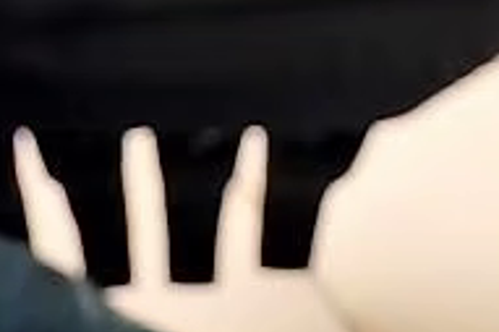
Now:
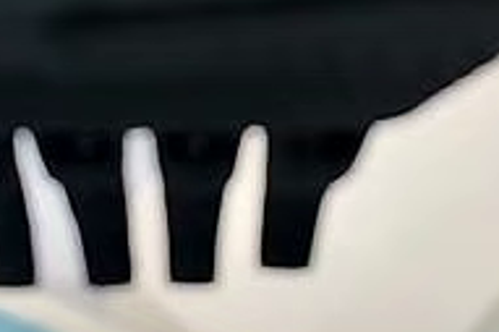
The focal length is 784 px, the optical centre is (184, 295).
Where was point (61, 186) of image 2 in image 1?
on the gripper
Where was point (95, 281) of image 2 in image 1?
on the gripper
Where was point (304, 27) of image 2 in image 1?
on the gripper
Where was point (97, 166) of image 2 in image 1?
on the gripper
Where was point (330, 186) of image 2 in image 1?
on the gripper
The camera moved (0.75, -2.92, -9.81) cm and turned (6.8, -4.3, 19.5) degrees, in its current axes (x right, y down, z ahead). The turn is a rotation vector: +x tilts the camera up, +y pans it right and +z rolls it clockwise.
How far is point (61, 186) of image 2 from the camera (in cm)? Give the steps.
In image 1: it moves with the camera, so can't triangulate
Estimated depth ≈ 11.4 cm
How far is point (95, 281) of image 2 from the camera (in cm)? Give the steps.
In image 1: it moves with the camera, so can't triangulate
Estimated depth ≈ 13.3 cm
